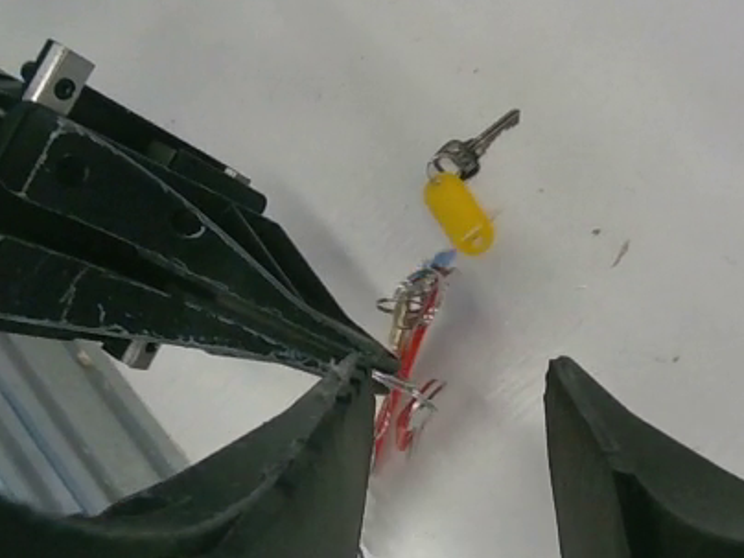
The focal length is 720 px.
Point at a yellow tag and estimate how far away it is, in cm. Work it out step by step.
Location: (453, 207)
Edge pixels: (434, 177), (484, 251)
Apparent size = √((484 - 434)² + (251 - 177)²) = 89 px
Physical size ≈ 4.6 cm
Distance = focal length · physical size / apparent size = 720 · 4.6 / 89 = 37.2 cm
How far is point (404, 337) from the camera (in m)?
0.341
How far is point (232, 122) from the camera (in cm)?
40.7
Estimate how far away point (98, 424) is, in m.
0.388
